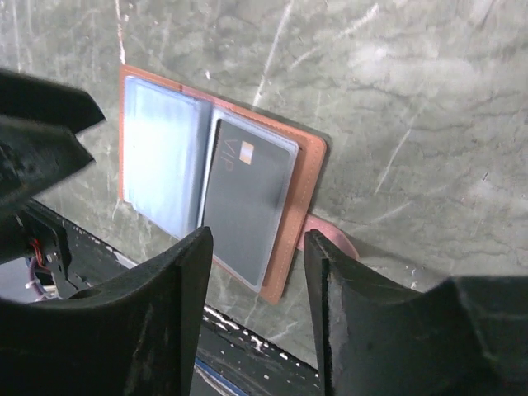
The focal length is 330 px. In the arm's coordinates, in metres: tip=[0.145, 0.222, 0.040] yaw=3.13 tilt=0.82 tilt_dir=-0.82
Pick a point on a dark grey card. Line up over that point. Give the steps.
Dark grey card: pixel (247, 198)
Going straight down, the gripper lands at: (293, 215)
Gap right in the picture ≈ -0.028 m
Gap up in the picture ≈ 0.005 m
Picture right, in the arm's axes = (cos(yaw), sin(yaw)) = (cos(3.13), sin(3.13)) = (-1.000, 0.012)
Picture up, in the arm's axes = (-sin(yaw), cos(yaw)) = (-0.012, -1.000)
Move = gap right × picture right + gap up × picture up = -0.028 × (-1.000, 0.012) + 0.005 × (-0.012, -1.000) = (0.028, -0.005) m
Target = tip + move = (0.145, 0.222) + (0.028, -0.005) = (0.173, 0.217) m
Length of the move = √(0.028² + (-0.005)²) = 0.028 m
Lined up before moving (within 0.02 m)? 0.028 ≥ 0.02, so no
